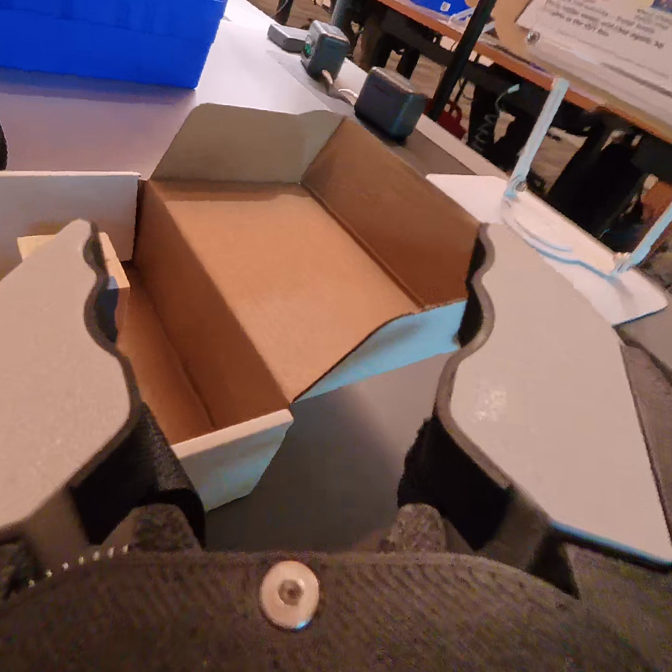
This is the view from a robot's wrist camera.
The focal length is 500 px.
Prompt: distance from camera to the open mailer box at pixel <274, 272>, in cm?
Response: 23

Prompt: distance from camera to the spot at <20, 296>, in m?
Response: 0.09

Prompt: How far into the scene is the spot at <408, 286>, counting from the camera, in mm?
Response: 265

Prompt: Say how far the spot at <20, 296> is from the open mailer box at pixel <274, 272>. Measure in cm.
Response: 15

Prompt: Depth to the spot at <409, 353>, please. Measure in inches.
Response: 8

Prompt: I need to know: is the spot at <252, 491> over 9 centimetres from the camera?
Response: Yes.

